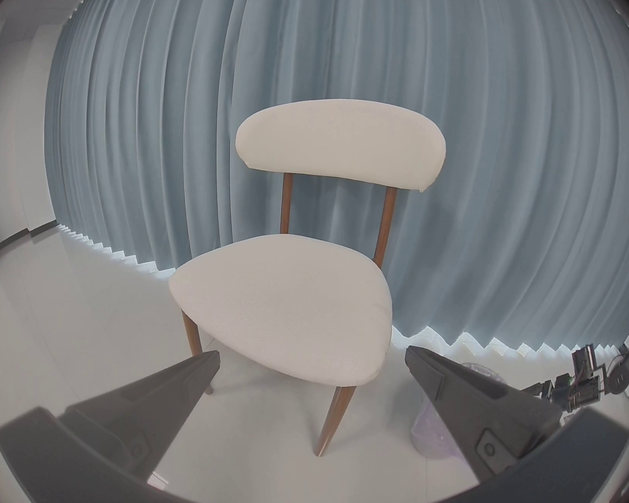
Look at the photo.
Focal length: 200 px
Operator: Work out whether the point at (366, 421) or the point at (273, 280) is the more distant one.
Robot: point at (366, 421)
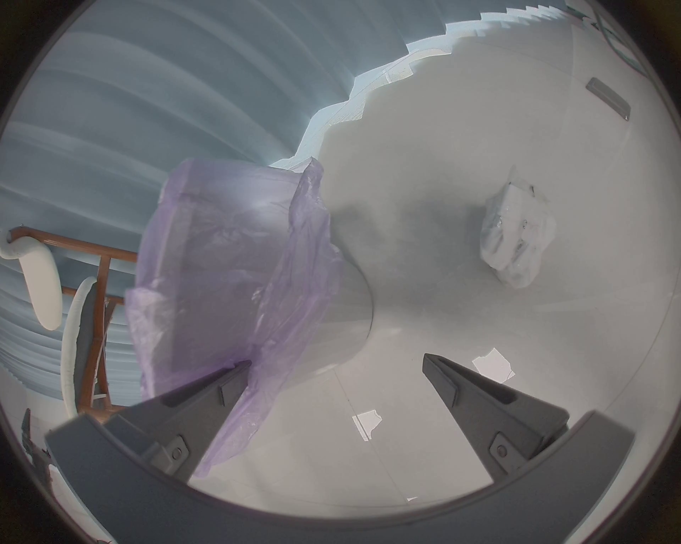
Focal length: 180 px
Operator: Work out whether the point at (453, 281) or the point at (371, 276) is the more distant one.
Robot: point at (371, 276)
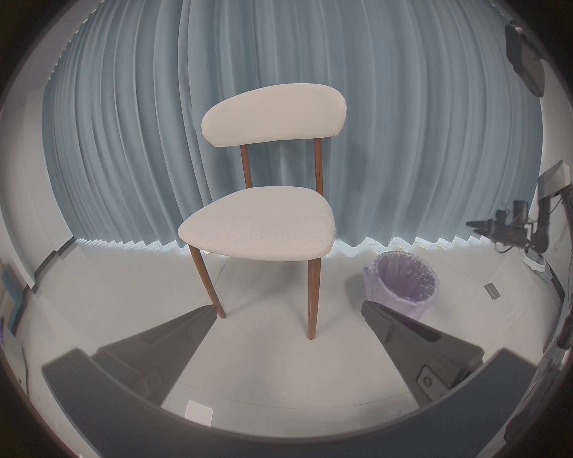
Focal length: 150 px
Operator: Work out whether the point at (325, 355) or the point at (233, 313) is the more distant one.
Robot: point at (233, 313)
